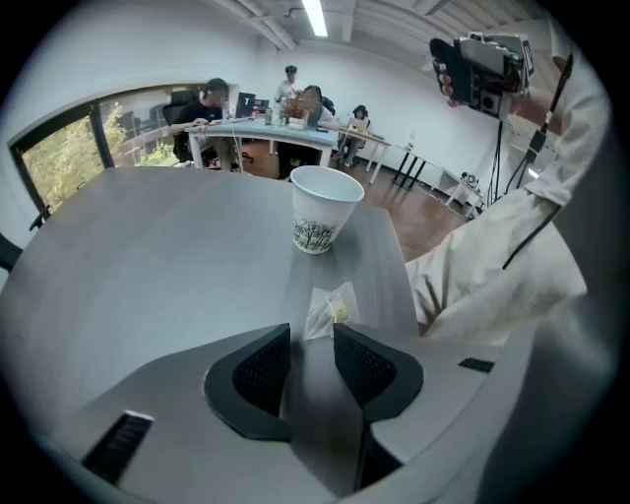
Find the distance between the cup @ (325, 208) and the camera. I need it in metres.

0.127 m

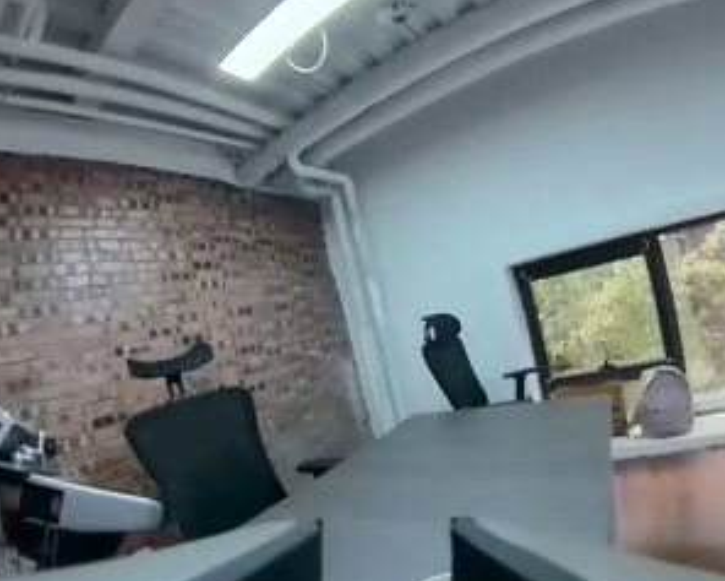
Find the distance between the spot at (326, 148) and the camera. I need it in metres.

2.256 m

